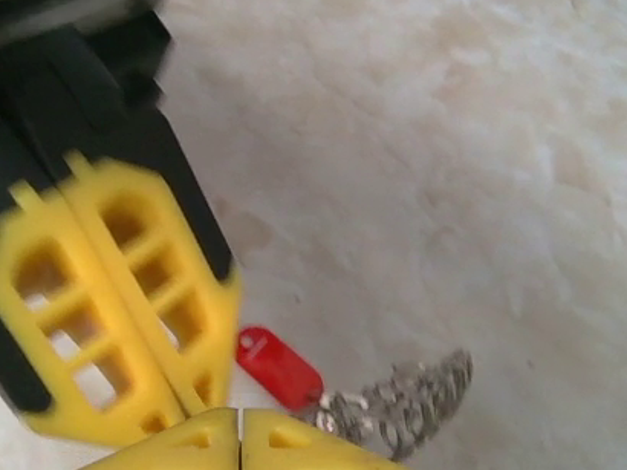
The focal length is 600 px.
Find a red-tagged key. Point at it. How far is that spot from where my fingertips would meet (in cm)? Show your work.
Where the fingertips would meet: pixel (243, 440), depth ≈ 9.3 cm
Red-tagged key: pixel (263, 355), depth ≈ 27.7 cm
Forward = object depth - fingertip depth = 27.7 - 9.3 = 18.4 cm
Right of the fingertips ≈ 1.1 cm
Down from the fingertips ≈ 3.0 cm
Straight-line distance = √(forward² + right² + down²) = √(18.4² + 1.1² + 3.0²) = 18.7 cm
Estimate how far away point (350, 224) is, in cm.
32.3
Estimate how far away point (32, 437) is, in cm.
26.0
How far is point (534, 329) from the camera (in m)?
0.29
